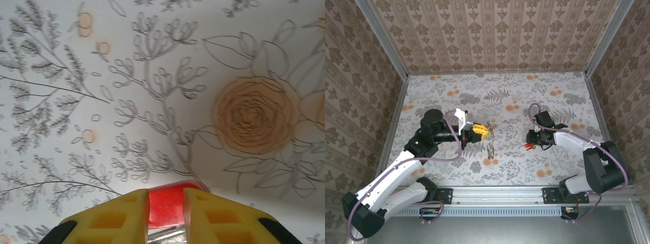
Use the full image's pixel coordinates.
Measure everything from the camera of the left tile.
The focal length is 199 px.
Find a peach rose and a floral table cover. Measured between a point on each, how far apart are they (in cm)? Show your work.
Peach rose: pixel (254, 114), depth ≈ 9.7 cm
Floral table cover: pixel (152, 76), depth ≈ 10.9 cm
Offset across the image ≈ 5.5 cm
Depth offset = 10.9 − 9.7 = 1.2 cm
Distance = √(offset across the image² + depth offset²) = √(5.5² + 1.2²) = 5.6 cm
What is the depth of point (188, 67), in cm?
10.3
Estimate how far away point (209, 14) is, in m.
0.096
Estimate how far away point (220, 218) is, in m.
0.072
